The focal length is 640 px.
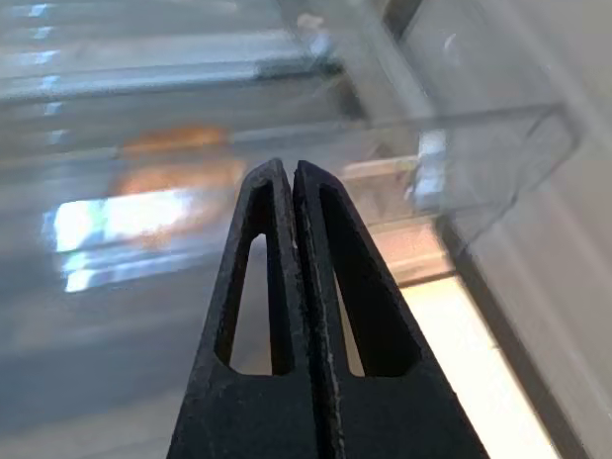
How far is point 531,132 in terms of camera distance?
0.440 m

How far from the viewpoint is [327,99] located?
1.796 feet

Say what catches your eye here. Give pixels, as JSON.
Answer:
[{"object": "bun", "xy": [171, 164]}]

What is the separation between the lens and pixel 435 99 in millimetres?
483

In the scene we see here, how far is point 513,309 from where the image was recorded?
507 mm

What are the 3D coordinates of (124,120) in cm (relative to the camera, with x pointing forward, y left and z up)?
(47.7, 14.1, 8.4)

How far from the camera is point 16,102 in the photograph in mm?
458

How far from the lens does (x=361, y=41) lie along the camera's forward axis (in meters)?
0.513

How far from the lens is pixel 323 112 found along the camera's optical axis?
1.771ft

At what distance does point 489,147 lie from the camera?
1.461 feet

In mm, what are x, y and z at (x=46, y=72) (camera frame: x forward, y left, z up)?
(476, 204, 123)
